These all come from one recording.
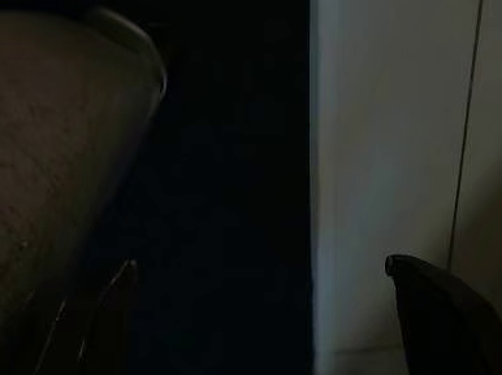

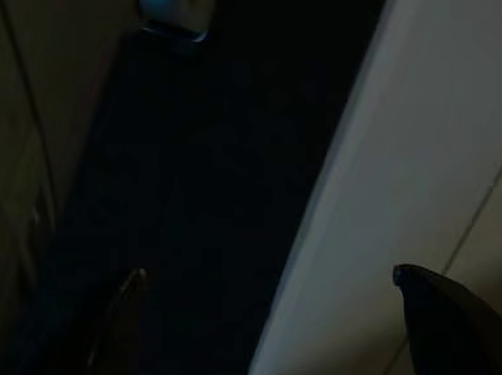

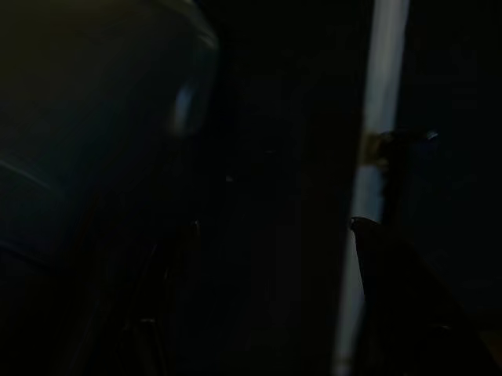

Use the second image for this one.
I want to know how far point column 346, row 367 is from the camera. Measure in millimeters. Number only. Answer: 838
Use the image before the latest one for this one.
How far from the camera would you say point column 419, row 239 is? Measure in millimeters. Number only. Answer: 765
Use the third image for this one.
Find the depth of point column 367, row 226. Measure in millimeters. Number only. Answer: 104
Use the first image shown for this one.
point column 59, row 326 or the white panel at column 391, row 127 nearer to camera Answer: point column 59, row 326
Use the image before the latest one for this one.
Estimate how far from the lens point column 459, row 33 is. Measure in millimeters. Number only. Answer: 657
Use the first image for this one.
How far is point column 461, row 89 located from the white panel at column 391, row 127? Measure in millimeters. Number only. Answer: 123
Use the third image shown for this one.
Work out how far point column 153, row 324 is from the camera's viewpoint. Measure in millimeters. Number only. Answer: 70
